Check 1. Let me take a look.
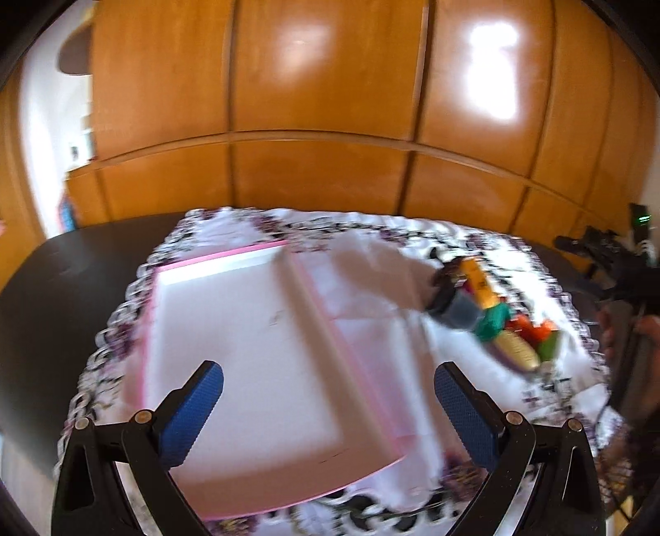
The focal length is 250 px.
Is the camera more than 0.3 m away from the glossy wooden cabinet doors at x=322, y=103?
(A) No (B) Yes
B
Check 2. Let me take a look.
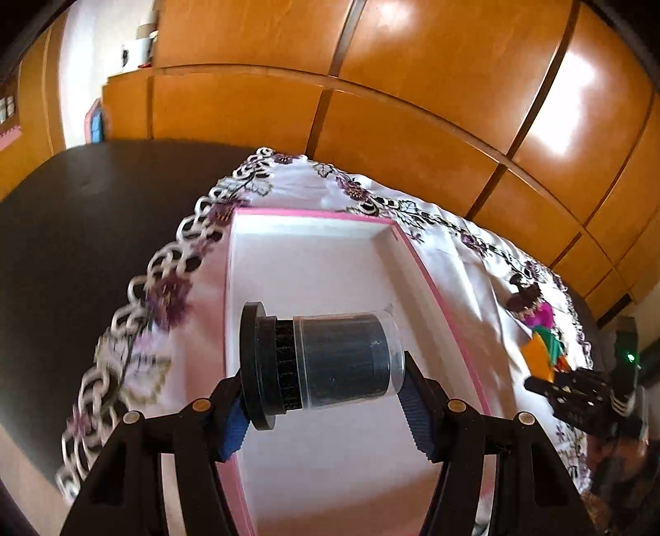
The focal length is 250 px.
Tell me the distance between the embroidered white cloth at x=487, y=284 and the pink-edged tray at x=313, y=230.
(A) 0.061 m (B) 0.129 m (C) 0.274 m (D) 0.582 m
C
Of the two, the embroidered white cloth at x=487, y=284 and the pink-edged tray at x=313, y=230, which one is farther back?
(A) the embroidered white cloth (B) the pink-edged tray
A
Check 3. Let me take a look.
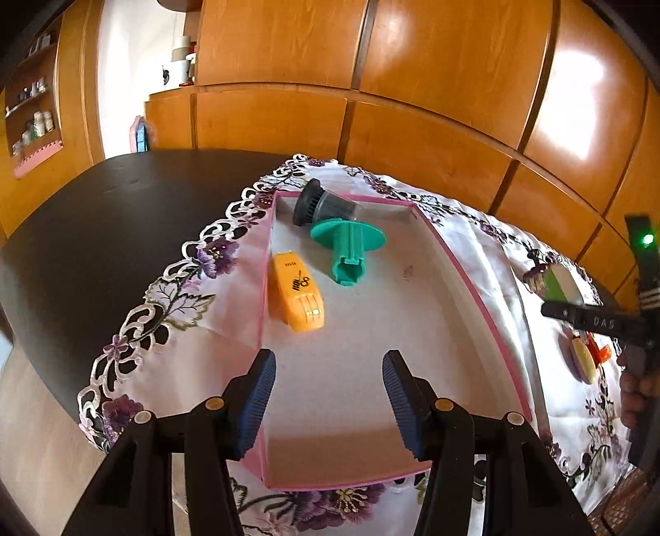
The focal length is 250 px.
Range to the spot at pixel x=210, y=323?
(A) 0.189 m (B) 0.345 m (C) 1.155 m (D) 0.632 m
A
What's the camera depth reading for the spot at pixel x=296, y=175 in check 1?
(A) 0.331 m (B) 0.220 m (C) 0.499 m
C
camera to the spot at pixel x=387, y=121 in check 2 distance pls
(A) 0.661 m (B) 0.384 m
B
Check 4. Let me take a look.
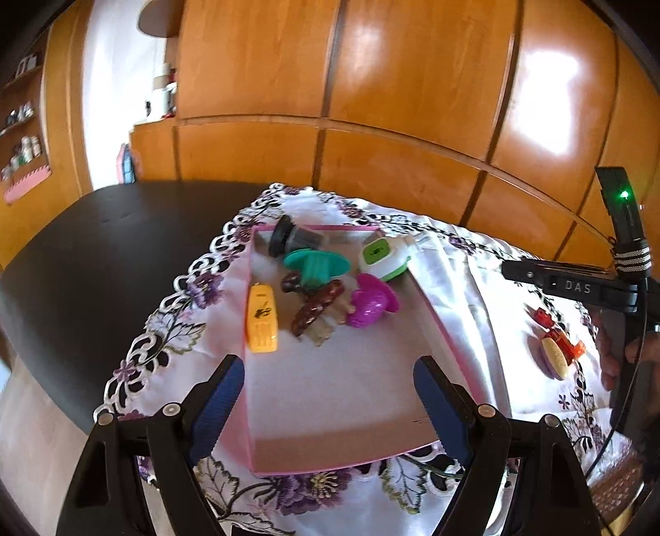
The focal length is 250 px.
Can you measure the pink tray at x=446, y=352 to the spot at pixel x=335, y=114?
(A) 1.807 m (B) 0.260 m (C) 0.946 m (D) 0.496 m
D
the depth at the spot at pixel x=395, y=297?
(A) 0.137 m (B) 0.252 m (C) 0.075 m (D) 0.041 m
B
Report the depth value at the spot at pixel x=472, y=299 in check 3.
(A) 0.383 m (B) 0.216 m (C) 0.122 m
B
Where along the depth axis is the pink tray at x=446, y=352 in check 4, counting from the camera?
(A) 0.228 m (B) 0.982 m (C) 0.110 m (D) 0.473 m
A
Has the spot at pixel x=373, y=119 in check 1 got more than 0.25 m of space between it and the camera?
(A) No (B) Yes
B
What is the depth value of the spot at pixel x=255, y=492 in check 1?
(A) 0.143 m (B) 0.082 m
A
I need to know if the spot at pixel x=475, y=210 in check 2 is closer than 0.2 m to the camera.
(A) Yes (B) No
B
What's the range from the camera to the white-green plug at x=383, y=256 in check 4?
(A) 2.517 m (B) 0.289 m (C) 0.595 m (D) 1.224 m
B
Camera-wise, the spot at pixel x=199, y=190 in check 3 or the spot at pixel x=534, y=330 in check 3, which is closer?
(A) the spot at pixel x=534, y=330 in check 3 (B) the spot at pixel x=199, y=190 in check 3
A
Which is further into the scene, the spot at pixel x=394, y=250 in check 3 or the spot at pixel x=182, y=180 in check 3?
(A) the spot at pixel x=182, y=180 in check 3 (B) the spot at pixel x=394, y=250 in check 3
A
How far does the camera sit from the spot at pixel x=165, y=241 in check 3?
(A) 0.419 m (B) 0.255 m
B
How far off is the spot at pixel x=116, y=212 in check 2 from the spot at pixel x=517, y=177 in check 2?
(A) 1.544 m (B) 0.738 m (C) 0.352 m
B
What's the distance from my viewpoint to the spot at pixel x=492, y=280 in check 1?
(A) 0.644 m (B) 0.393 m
B
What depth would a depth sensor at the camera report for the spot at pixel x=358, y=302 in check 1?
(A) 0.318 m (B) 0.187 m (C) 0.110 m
A
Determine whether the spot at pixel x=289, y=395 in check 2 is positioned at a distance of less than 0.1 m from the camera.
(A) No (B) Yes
B
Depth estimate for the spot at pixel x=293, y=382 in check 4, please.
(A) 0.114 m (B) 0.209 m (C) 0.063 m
B
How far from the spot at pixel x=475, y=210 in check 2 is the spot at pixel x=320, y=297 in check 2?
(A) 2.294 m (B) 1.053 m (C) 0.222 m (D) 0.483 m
D
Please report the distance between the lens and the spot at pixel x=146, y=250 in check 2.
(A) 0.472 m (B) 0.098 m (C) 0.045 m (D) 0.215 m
D
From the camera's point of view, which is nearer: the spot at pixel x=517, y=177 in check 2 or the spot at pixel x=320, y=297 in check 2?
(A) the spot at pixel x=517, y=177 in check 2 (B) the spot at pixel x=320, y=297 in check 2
B
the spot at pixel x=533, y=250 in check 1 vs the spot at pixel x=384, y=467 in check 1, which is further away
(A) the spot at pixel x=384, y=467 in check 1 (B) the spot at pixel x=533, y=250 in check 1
B
